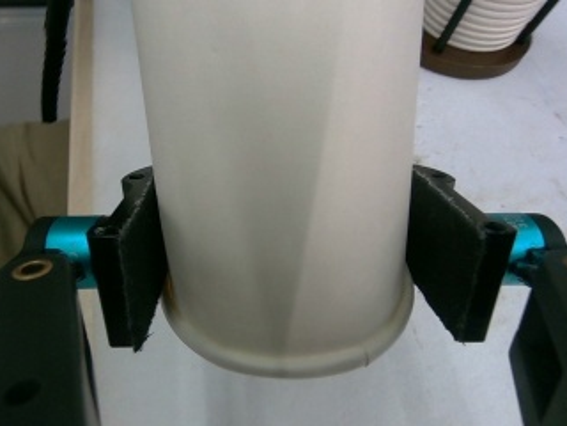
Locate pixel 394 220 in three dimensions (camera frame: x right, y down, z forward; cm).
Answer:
(2.4, 0.2, 8.6)

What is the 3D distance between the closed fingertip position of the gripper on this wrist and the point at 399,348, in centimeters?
9.9

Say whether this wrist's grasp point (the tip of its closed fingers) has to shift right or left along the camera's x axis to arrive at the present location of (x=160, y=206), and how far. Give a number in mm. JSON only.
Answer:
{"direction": "left", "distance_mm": 29}

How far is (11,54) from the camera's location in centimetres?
110.7

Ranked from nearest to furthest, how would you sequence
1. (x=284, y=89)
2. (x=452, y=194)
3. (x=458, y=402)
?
(x=284, y=89)
(x=452, y=194)
(x=458, y=402)

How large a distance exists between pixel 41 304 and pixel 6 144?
0.317 m

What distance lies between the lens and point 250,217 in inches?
2.98

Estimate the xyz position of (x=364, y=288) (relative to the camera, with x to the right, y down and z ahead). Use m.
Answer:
(0.017, 0.016, 0.085)

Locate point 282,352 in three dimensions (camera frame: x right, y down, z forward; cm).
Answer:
(0.0, 3.0, 8.4)

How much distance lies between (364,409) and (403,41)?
145mm

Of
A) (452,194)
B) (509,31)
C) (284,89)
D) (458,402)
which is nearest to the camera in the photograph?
(284,89)

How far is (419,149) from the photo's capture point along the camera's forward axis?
238mm

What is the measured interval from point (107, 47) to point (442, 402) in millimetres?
282

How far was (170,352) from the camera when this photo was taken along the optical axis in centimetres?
16.4

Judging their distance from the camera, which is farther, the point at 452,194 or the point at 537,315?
the point at 452,194

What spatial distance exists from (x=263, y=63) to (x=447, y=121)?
0.713 ft

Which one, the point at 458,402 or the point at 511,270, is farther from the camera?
the point at 458,402

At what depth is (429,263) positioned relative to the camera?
96 mm

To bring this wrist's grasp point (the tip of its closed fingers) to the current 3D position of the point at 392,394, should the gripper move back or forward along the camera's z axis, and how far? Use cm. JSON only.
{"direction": "forward", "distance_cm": 5.4}

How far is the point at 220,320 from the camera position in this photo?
8.5 cm

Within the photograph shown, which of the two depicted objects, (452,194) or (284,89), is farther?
(452,194)

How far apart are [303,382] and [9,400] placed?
0.136 m

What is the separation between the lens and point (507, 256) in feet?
0.264

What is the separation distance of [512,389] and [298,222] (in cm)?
15.7

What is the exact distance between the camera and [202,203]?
0.255 ft

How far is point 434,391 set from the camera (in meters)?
0.170

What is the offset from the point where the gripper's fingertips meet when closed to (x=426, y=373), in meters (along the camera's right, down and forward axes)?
(0.062, 0.064, 0.061)
